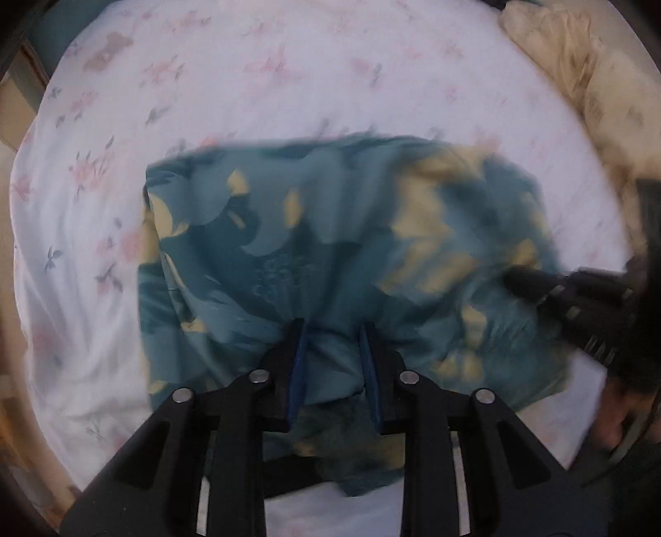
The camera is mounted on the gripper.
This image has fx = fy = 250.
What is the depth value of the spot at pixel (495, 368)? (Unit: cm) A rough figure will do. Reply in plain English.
About 13 cm from the camera.
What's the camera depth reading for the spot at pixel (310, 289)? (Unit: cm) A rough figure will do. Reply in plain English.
Somewhere near 12 cm.
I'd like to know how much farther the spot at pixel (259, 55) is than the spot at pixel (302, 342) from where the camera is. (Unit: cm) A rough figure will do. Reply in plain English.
I'd say 5 cm.
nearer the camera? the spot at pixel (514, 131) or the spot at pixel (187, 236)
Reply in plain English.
The spot at pixel (187, 236) sits closer.
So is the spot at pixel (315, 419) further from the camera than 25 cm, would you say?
no
